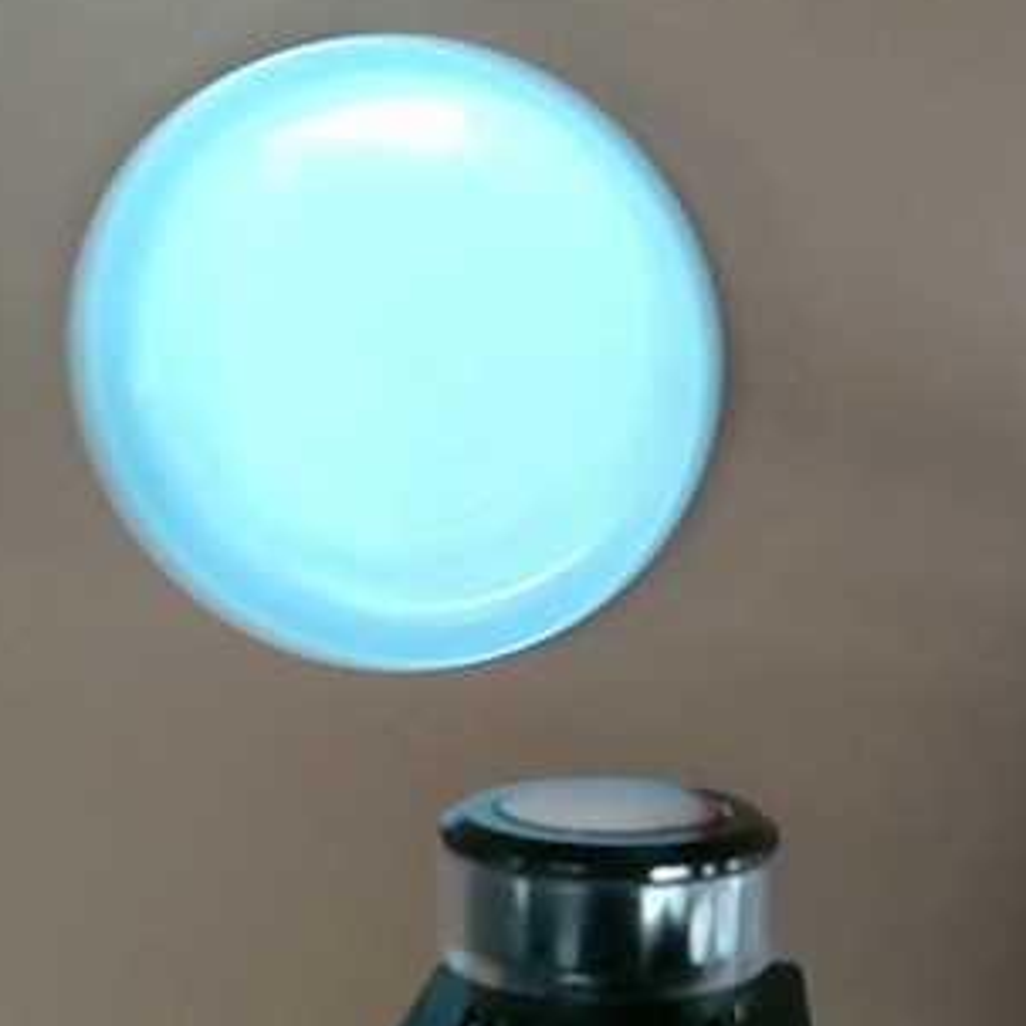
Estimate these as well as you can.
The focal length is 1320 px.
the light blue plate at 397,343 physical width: 190mm
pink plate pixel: can't see any pink plate
